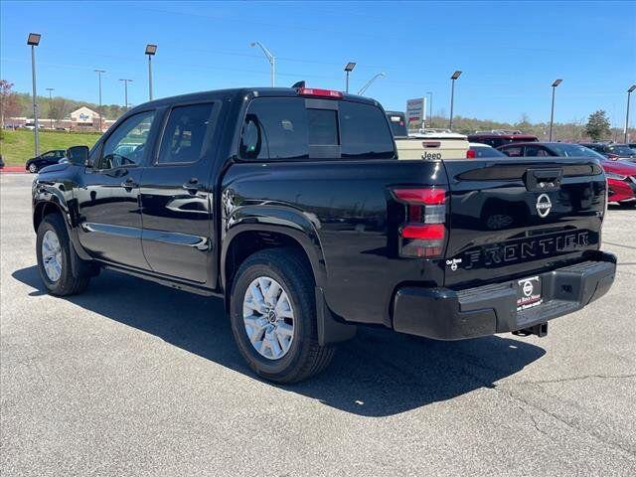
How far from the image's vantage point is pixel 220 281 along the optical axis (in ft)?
15.2

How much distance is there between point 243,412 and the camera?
3.74 metres

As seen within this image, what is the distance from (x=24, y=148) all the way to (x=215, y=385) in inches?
2096

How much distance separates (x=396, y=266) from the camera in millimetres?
3389

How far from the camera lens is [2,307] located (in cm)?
621

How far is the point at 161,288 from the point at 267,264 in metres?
3.38

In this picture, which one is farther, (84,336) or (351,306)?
(84,336)

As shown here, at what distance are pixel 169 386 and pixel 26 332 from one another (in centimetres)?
197

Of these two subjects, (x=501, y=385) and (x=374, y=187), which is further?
(x=501, y=385)

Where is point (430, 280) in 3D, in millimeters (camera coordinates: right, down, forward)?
(606, 227, 3324)

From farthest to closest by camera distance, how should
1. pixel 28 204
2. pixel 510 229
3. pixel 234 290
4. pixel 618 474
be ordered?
1. pixel 28 204
2. pixel 234 290
3. pixel 510 229
4. pixel 618 474

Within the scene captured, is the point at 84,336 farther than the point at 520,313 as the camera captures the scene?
Yes

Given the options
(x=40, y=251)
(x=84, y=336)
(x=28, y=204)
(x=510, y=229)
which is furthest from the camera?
(x=28, y=204)

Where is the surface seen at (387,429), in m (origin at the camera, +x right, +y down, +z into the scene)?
(0.39, 1.08, 3.50)

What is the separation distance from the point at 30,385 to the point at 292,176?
2281 millimetres

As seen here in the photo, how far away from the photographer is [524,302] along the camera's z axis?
12.1 ft

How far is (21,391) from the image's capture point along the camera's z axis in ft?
13.4

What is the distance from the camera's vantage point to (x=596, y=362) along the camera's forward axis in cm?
459

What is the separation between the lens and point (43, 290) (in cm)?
696

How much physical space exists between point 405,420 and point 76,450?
1831mm

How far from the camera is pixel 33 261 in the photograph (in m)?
8.66

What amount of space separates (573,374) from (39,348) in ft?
13.4

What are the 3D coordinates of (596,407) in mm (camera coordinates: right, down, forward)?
(1698, 1032, 3770)
